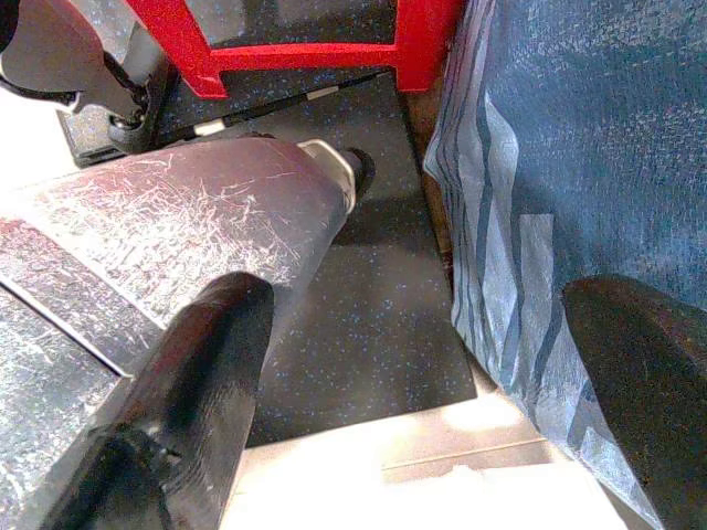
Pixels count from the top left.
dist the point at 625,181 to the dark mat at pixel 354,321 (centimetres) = 49.3
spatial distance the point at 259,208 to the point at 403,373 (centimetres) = 55.1
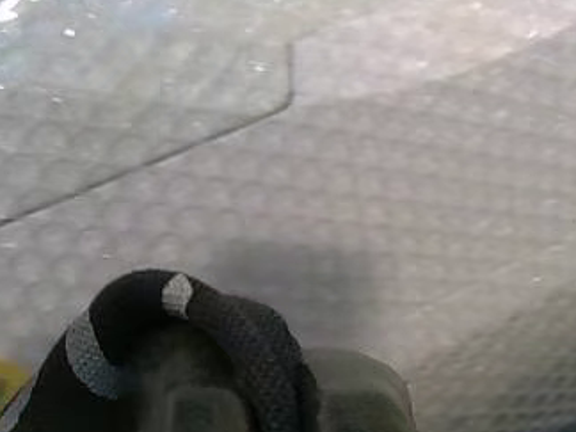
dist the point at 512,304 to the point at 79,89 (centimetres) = 16.1
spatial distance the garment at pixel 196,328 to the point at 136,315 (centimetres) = 1.4
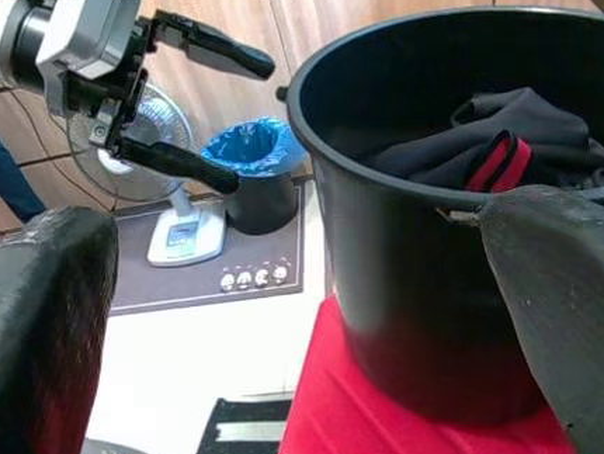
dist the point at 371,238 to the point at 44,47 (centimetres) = 22.2
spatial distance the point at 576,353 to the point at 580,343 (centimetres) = 0.2
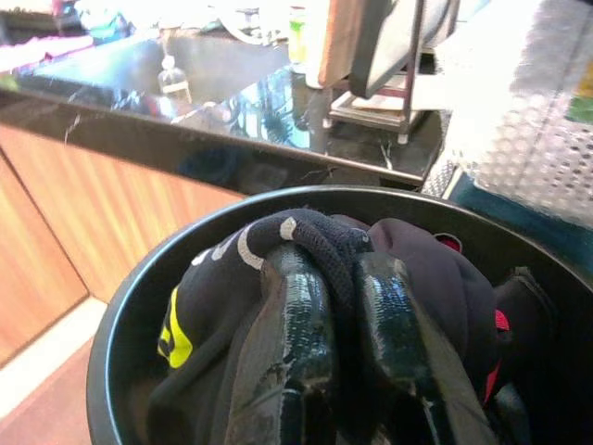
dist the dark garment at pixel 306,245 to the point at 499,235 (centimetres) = 22.7
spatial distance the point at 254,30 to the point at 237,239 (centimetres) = 117.1
